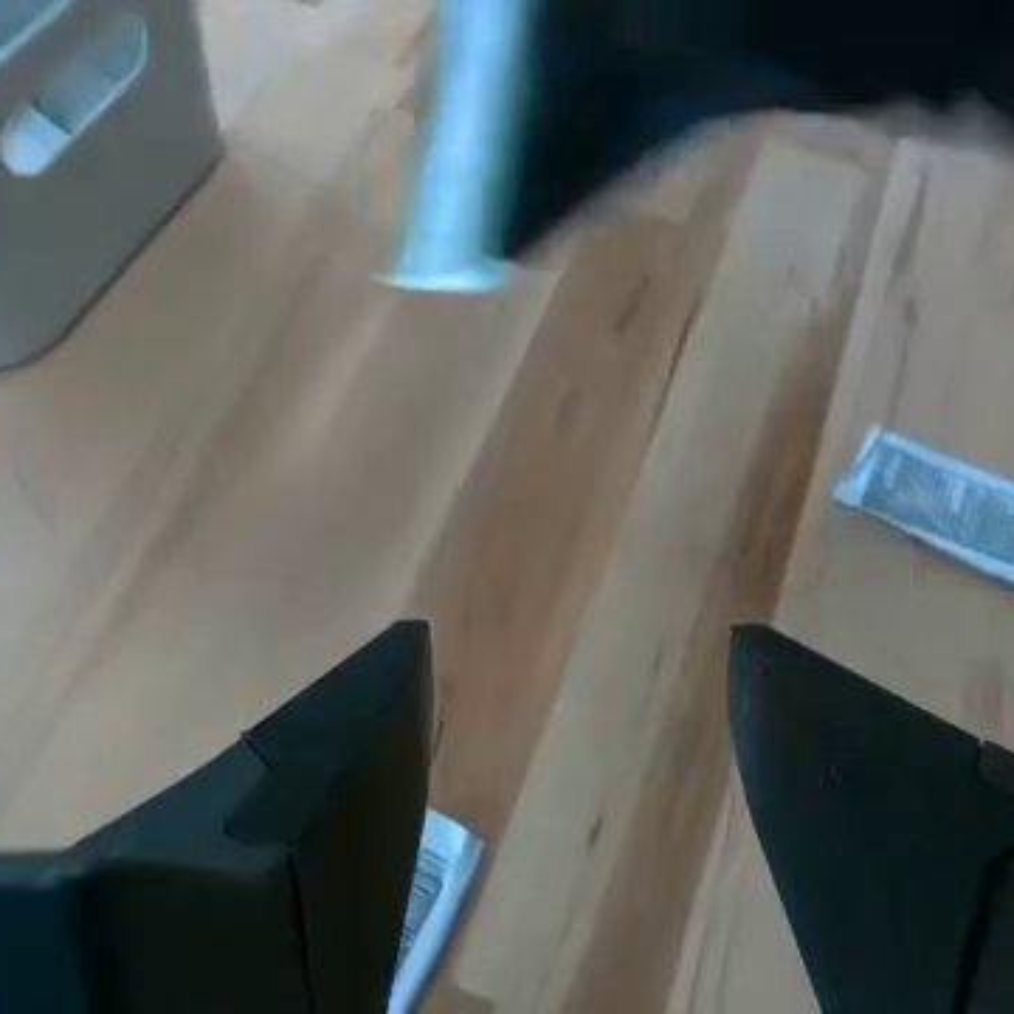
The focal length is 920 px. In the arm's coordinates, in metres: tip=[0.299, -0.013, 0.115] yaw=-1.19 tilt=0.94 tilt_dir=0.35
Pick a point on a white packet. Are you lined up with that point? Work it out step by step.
White packet: pixel (1001, 525)
Going straight down, the gripper lands at: (538, 881)
Gap right in the image ≈ 0.125 m
Gap up in the image ≈ 0.089 m
Image right, in the arm's axes = (cos(yaw), sin(yaw)) = (cos(-1.19), sin(-1.19)) = (0.372, -0.928)
Image up, in the arm's axes = (-sin(yaw), cos(yaw)) = (0.928, 0.372)
Move = gap right × image right + gap up × image up = 0.125 × (0.372, -0.928) + 0.089 × (0.928, 0.372) = (0.129, -0.083) m
Goal = tip + move = (0.299, -0.013) + (0.129, -0.083) = (0.428, -0.096) m
Distance to move = √(0.129² + (-0.083)²) = 0.153 m
Lined up (within 0.02 m)? 0.153 ≥ 0.02, so no
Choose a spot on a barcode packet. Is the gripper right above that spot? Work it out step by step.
Barcode packet: pixel (452, 849)
Going straight down, the gripper lands at: (538, 881)
Gap right in the image ≈ -0.020 m
Gap up in the image ≈ 0.007 m
Image right, in the arm's axes = (cos(yaw), sin(yaw)) = (cos(-1.19), sin(-1.19)) = (0.372, -0.928)
Image up, in the arm's axes = (-sin(yaw), cos(yaw)) = (0.928, 0.372)
Move = gap right × image right + gap up × image up = -0.020 × (0.372, -0.928) + 0.007 × (0.928, 0.372) = (-0.001, 0.021) m
Goal = tip + move = (0.299, -0.013) + (-0.001, 0.021) = (0.298, 0.008) m
Distance to move = √((-0.001)² + 0.021²) = 0.021 m
Lined up (within 0.02 m)? 0.021 ≥ 0.02, so no
